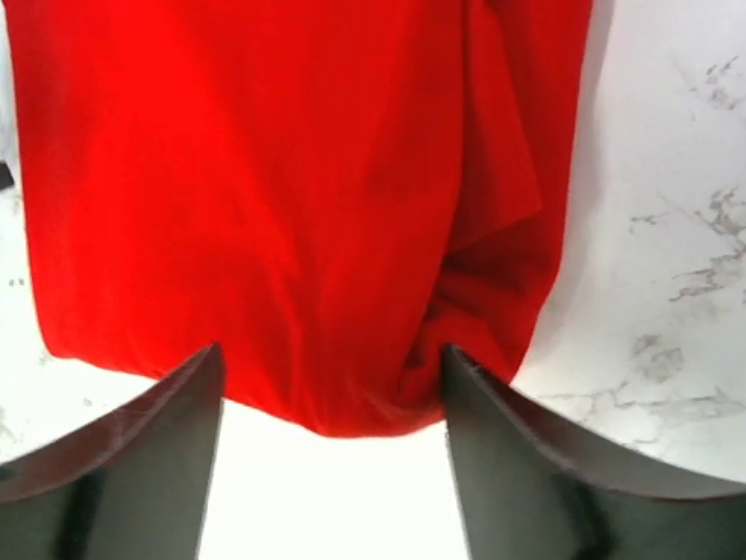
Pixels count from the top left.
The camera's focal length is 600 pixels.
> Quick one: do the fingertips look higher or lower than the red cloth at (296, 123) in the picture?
Lower.
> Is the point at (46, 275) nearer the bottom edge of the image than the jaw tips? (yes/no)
No.
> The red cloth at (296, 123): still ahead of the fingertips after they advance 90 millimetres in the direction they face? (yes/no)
No.
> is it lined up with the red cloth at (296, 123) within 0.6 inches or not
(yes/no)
No.
